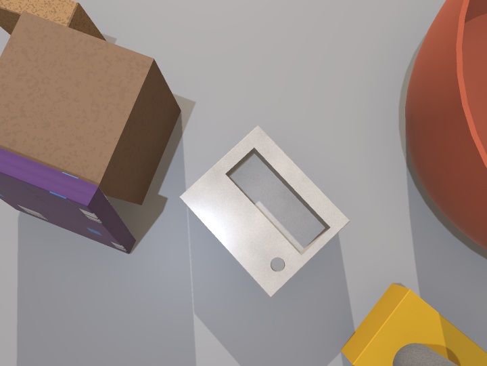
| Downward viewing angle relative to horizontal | 82° |
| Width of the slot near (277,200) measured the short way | 3 centimetres |
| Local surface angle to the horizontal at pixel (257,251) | 0° |
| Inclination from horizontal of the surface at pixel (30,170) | 16° |
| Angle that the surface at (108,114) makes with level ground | 0° |
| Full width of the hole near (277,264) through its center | 1 centimetre |
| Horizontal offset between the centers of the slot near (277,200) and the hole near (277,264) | 4 centimetres |
